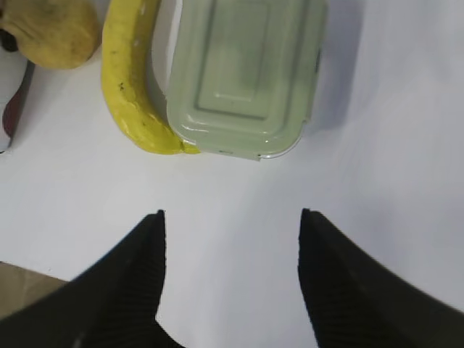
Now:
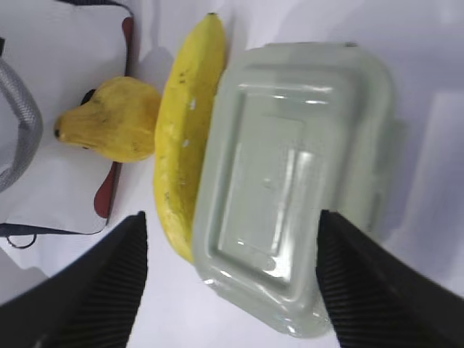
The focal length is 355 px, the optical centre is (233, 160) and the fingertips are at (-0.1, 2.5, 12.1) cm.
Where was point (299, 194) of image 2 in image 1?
[270, 51]
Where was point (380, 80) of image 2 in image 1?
out of view
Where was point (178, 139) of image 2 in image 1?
[130, 38]
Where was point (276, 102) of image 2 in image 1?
out of view
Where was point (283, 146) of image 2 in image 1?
[256, 23]
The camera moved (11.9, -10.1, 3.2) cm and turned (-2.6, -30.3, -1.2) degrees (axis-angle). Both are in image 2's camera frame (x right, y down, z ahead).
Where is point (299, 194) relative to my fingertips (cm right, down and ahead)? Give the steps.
In image 1: (270, 51)
Lens distortion: small
Without the rotation = (270, 51) rotated by (2.6, 30.3, 1.2) degrees = (500, 8)
Disparity in x = 500 - 299 = 201 px
Pixels from centre = 500 - 233 = 267 px
Depth = (focal length * move right - pixels from centre * move ahead) / disparity = (355 * 11.9 - 267 * 3.2) / 201 = (4224.5 - 854.4) / 201 = 3370.1 / 201 = 16.8 cm
Right of the camera = (x - centre x) * depth / focal length = (299 - 233) * 16.8 / 355 = 3.1 cm
Down from the camera = (y - centre y) * depth / focal length = (194 - 160) * 16.8 / 355 = 1.6 cm
From the fingertips = (right, down, depth) - fingertips = (3.1, 1.6, 16.8) - (-0.1, 2.5, 12.1) = (3.2, -0.9, 4.7) cm
If I closed now, would that point be between the fingertips? no
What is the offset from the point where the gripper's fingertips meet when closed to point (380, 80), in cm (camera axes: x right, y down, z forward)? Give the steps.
In image 1: out of view, so can't triangulate
Depth: about 14.9 cm
Right of the camera = (x - centre x) * depth / focal length = (380 - 233) * 14.9 / 355 = 6.2 cm
Down from the camera = (y - centre y) * depth / focal length = (80 - 160) * 14.9 / 355 = -3.4 cm
From the fingertips = (right, down, depth) - fingertips = (6.2, -3.4, 14.9) - (-0.1, 2.5, 12.1) = (6.3, -5.9, 2.8) cm
If I closed now, would that point be between the fingertips? no
